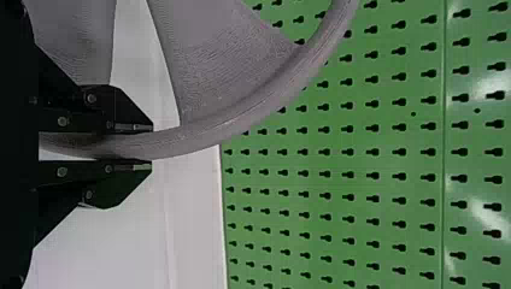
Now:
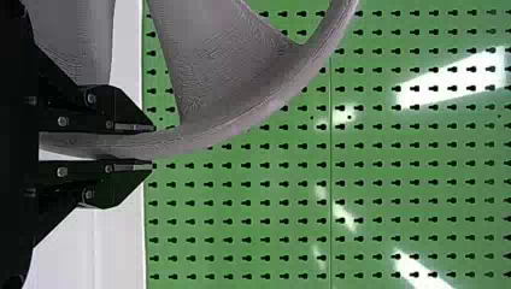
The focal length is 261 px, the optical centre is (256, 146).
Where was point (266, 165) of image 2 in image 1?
[351, 174]
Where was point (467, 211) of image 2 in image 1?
out of view
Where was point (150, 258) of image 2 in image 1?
[230, 260]
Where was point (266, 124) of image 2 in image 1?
[350, 125]
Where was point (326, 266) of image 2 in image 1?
out of view
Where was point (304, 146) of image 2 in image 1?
[402, 152]
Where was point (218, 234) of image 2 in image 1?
[295, 247]
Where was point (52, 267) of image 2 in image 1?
[127, 272]
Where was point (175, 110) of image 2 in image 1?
hidden
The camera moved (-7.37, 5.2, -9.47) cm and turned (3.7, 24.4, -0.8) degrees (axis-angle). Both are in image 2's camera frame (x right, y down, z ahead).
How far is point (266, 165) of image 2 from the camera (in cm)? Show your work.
Same point in image 1: (351, 174)
Lens distortion: small
Corrected for the turn = (351, 174) rotated by (-3.7, -24.4, 0.8) degrees = (236, 190)
Shift in x = 236 - 266 = -30 px
Pixels from centre = 236 - 256 = -20 px
Depth = (focal length * move right - pixels from centre * move ahead) / shift = (261 * (-7.37) - (-20) * (-9.47)) / (-30) = (-1923.57 - 189.4) / (-30) = -2112.97 / (-30) = 70.4 cm
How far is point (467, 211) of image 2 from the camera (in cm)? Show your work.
Same point in image 1: out of view, so can't triangulate
Depth by eye ~ 68.5 cm
